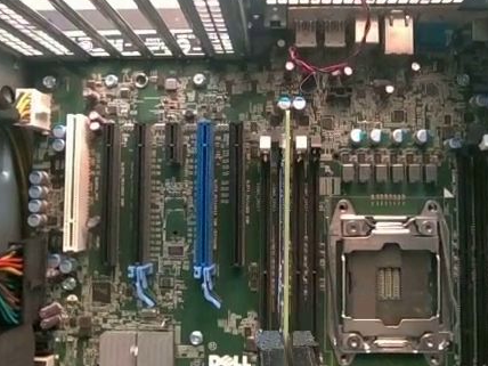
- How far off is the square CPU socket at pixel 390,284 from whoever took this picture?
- It's about 28 centimeters away.
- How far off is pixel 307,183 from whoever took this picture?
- It's about 28 centimeters away.
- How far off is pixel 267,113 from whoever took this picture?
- It's about 29 centimeters away.
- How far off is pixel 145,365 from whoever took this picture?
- It's about 28 centimeters away.
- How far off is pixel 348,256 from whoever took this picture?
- It's about 28 centimeters away.
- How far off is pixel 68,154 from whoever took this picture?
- It's about 28 centimeters away.
